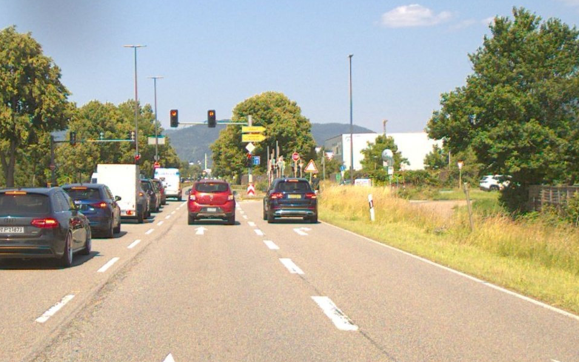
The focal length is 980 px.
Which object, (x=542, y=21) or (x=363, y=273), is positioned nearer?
(x=363, y=273)

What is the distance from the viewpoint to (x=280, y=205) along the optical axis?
3551 centimetres

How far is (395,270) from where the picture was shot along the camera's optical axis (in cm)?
1736

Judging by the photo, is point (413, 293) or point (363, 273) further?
point (363, 273)

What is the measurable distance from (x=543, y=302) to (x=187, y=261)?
8.09 meters

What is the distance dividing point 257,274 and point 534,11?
1287 inches

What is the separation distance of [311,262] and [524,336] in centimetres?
915

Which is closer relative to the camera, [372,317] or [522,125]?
[372,317]

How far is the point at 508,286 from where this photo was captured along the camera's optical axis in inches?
583

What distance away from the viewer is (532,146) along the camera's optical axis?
4570 cm

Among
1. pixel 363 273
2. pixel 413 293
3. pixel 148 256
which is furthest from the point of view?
pixel 148 256

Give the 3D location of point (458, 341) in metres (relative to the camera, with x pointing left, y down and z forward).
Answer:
(-1.64, 1.49, 9.64)

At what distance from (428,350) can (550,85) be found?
3571cm

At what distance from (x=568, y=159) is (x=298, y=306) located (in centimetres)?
3570

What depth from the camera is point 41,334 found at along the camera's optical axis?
9.84m

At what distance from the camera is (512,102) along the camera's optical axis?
4330 centimetres

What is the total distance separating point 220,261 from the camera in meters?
19.0

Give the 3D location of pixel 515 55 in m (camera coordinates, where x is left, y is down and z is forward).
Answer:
(-10.06, -5.34, 44.32)

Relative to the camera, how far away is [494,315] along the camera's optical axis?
38.0 ft

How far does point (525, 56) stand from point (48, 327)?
3713 centimetres

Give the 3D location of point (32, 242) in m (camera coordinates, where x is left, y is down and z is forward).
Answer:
(4.40, 1.00, 16.55)

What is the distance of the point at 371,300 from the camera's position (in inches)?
519

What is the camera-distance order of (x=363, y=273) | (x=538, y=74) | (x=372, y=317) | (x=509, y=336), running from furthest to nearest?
(x=538, y=74) → (x=363, y=273) → (x=372, y=317) → (x=509, y=336)
